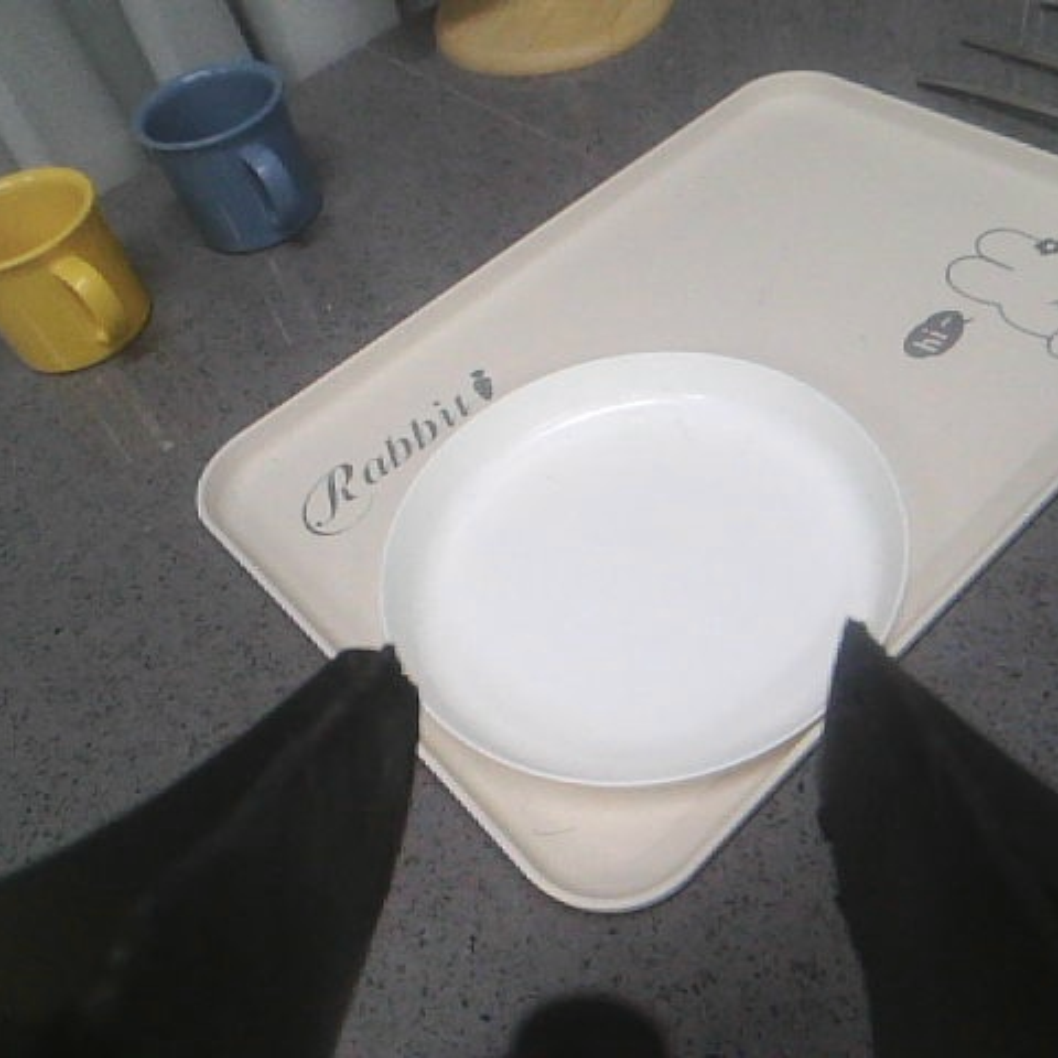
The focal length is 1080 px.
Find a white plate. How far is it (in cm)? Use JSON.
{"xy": [629, 563], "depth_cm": 39.0}
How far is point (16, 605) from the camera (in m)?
0.43
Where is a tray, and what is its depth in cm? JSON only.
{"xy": [981, 292], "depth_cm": 45.6}
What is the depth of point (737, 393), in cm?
42.3
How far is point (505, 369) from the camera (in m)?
0.47
